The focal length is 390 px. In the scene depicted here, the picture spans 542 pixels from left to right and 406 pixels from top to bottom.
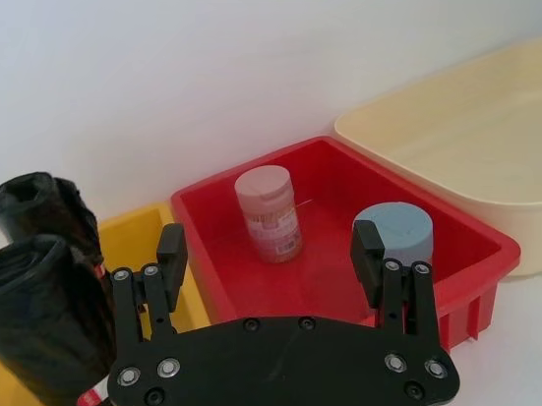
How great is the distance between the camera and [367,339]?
0.112 meters

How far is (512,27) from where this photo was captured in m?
0.537

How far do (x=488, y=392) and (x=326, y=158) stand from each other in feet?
0.866

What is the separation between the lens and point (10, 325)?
149mm

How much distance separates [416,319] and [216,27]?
0.315 m

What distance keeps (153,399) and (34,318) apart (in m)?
0.084

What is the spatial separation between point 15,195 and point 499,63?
0.594 meters

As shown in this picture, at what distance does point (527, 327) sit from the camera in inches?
10.73

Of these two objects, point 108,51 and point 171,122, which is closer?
point 108,51

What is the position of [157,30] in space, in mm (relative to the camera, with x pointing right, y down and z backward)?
(-98, -150, -331)

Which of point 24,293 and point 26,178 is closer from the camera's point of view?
point 24,293

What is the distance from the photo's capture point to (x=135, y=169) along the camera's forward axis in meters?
0.365

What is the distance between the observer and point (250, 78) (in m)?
0.391

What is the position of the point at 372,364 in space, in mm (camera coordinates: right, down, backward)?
(27, 43, -105)

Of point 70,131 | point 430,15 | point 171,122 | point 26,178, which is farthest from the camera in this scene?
point 430,15

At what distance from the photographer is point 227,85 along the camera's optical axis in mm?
382

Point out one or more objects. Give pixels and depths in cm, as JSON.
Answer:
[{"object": "red-and-white label", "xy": [90, 397], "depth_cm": 17.8}, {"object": "garbage bag", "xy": [33, 329], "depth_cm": 15.3}]

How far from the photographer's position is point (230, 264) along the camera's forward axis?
38.7 cm
